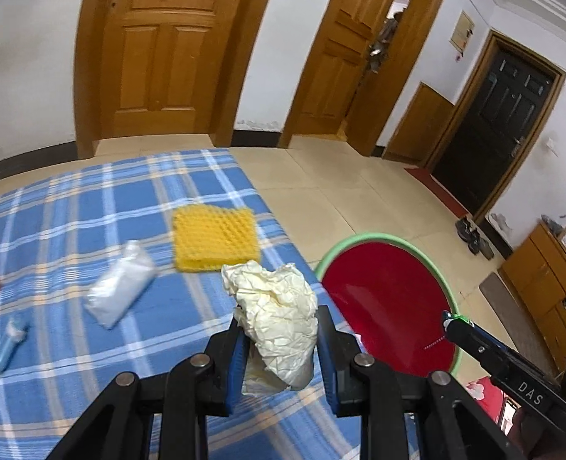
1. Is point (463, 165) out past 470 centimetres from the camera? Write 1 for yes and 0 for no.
0
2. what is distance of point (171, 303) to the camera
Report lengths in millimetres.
192
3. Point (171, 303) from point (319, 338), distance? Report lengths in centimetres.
15
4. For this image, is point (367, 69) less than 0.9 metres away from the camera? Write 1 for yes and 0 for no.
0
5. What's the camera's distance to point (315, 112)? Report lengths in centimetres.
202
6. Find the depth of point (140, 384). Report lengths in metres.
0.06
